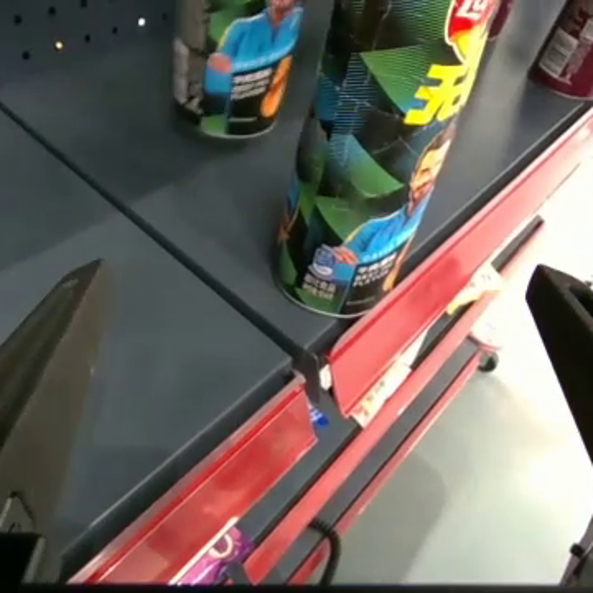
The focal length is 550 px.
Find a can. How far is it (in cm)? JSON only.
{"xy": [406, 46], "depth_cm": 18.3}
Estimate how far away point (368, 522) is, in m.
1.139
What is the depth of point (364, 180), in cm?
21.3
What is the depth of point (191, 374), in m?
0.248
